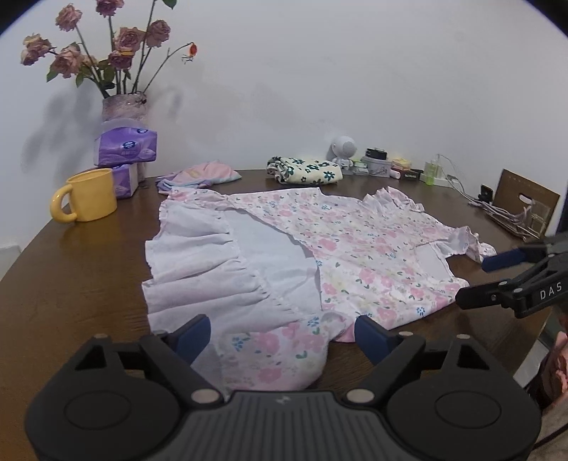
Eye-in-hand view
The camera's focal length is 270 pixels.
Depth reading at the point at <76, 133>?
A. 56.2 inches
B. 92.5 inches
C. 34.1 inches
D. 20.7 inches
D. 20.7 inches
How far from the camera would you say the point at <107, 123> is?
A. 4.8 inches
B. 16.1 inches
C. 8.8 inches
B. 16.1 inches
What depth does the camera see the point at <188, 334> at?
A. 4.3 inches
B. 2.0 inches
A. 4.3 inches
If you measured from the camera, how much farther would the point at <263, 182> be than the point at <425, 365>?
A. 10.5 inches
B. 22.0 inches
B. 22.0 inches
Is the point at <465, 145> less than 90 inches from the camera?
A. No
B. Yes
B. Yes
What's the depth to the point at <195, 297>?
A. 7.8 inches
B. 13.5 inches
A. 7.8 inches
